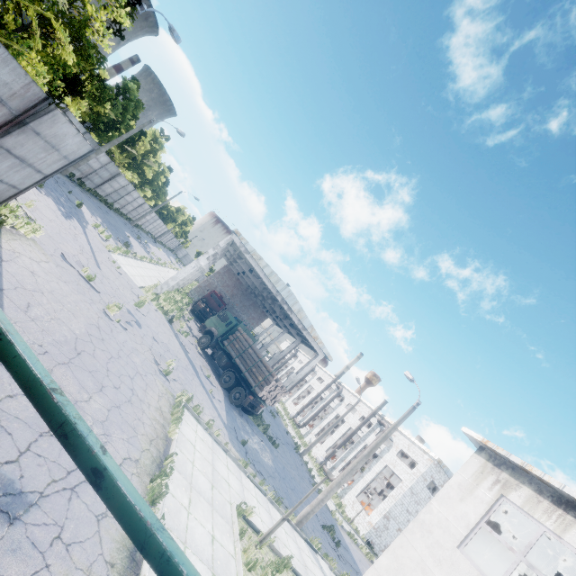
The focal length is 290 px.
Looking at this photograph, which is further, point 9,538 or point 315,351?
point 315,351

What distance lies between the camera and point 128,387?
9242 mm

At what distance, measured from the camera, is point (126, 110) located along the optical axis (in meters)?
27.9

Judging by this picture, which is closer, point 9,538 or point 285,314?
point 9,538

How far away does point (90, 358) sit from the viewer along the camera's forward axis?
8477 mm

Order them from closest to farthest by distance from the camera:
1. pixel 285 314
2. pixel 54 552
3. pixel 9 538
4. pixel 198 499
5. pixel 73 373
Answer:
pixel 9 538 → pixel 54 552 → pixel 73 373 → pixel 198 499 → pixel 285 314

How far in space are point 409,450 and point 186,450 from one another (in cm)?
3266

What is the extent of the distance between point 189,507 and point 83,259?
1192 cm

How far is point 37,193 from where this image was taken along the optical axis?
1463 cm

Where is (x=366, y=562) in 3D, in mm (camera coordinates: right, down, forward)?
(6298, 21988, 23031)

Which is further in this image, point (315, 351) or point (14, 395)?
point (315, 351)

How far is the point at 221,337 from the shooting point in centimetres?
2381

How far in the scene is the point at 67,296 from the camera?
9.91 m

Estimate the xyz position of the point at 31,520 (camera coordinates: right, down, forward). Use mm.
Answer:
(-3726, 3386, 4191)

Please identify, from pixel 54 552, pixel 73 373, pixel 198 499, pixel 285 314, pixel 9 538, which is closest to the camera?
pixel 9 538

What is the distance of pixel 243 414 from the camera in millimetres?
21078

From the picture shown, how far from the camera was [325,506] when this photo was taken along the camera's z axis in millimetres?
24219

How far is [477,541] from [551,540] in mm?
3399

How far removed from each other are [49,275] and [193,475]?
8.13m

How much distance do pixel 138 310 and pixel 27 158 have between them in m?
8.69

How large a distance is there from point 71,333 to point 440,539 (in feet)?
41.6

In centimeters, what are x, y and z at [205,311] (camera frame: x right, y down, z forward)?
(-970, 281, 3394)

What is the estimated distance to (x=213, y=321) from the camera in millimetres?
24656
